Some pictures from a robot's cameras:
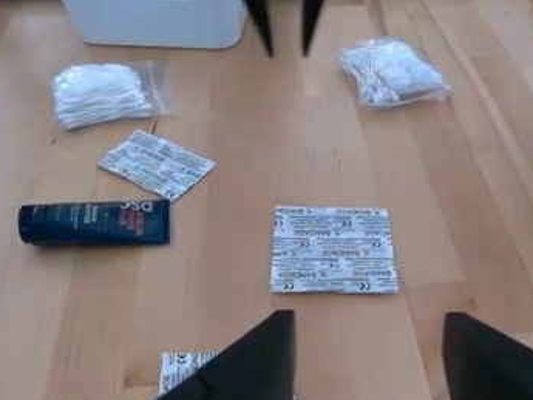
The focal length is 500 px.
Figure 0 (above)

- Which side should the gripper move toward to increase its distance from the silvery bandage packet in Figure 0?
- Right
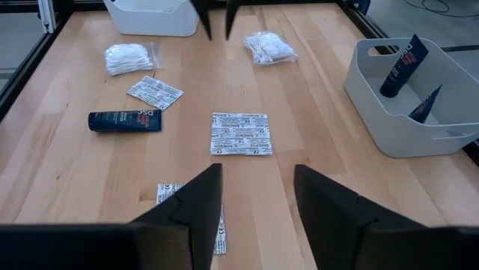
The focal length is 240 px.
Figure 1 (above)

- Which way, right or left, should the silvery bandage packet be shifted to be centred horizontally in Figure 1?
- Right
